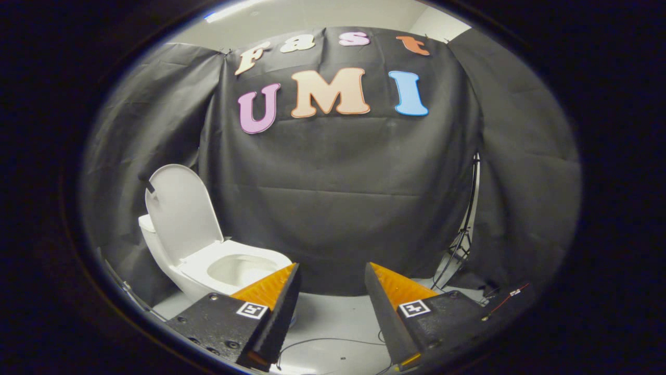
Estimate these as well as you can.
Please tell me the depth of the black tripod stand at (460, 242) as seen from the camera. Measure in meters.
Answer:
0.814 meters
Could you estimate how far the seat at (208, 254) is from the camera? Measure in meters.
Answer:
0.527 meters
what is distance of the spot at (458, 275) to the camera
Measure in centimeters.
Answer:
79.7 centimeters
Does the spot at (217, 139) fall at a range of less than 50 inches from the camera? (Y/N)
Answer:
Y
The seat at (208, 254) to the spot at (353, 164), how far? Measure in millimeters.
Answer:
817 millimeters
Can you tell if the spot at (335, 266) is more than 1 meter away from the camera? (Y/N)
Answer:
N
